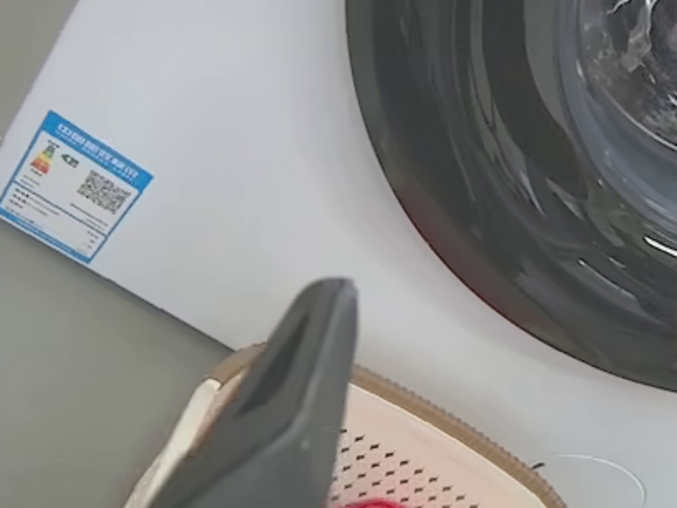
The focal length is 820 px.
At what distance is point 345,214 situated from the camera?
0.484m

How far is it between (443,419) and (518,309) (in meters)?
0.096

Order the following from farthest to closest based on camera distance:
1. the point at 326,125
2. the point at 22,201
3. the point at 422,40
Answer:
the point at 22,201
the point at 326,125
the point at 422,40

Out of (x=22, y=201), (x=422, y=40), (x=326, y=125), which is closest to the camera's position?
(x=422, y=40)

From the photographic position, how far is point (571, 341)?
1.545 ft

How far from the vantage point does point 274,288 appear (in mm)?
547

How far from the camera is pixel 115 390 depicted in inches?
23.03

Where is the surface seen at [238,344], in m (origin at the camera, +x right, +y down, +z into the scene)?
(-0.067, 0.062, 0.600)

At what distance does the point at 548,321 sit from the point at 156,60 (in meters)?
0.258

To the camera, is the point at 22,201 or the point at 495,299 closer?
the point at 495,299

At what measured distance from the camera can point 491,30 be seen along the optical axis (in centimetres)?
36.4

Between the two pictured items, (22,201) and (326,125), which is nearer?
(326,125)

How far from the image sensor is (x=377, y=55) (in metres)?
0.372

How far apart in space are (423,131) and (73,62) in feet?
0.642

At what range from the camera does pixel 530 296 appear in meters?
0.455

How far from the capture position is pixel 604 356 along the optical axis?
0.475 meters

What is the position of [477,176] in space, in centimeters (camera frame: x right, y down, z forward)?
(7.0, -4.0, 41.3)

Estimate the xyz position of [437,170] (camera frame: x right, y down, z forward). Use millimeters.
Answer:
(50, -43, 413)

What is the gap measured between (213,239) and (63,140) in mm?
101

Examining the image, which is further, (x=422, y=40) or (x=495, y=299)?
(x=495, y=299)

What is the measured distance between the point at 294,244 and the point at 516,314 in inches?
5.61

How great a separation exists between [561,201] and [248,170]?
0.589ft

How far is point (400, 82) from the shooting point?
0.381 m
